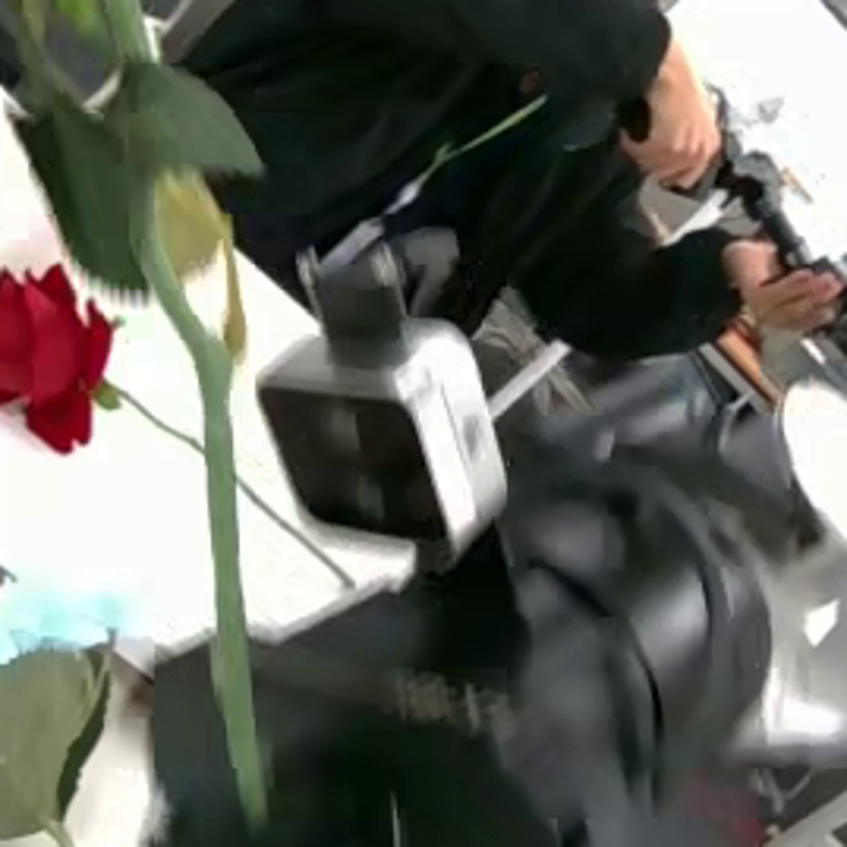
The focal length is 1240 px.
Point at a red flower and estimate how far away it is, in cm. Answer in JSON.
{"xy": [36, 341], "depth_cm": 65.7}
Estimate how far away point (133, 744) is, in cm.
60.1
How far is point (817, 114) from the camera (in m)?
2.866
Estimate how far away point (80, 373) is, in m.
0.677
